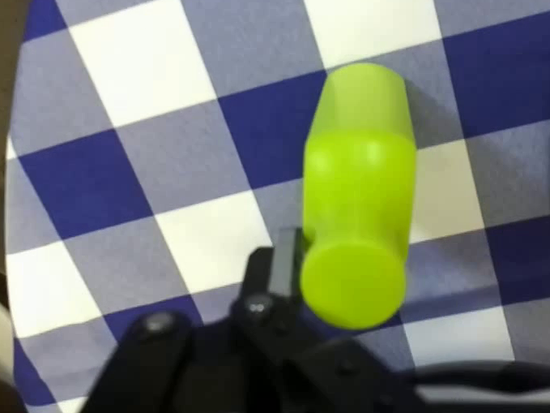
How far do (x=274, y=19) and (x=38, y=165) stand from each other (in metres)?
0.123

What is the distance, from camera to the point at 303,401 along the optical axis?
0.095 meters

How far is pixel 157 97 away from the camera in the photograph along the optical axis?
0.805 feet

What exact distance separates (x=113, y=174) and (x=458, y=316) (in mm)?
167

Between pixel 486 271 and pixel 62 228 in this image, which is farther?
pixel 62 228

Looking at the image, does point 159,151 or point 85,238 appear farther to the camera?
point 85,238

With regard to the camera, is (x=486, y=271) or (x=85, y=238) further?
(x=85, y=238)

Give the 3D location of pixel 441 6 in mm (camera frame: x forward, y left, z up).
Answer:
(213, -61, 74)

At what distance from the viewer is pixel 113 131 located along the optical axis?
0.255m

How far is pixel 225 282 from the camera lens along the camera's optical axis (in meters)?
0.281

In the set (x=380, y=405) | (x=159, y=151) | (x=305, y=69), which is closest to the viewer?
(x=380, y=405)

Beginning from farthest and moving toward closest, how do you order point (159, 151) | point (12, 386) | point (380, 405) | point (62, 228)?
point (12, 386) > point (62, 228) > point (159, 151) > point (380, 405)

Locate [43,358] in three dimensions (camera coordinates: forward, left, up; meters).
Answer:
(0.315, 0.117, -0.077)

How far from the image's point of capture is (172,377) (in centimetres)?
10.2

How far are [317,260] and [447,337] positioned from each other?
16.5cm

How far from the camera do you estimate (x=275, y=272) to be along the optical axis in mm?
137

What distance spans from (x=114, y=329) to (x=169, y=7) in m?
0.159

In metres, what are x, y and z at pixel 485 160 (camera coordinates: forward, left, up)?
(0.236, -0.086, 0.019)

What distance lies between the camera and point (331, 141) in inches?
6.21

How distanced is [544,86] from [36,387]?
28.6 cm

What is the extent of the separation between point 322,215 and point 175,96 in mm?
119

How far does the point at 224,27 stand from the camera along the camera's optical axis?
228mm

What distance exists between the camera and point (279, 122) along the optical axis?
24.2cm
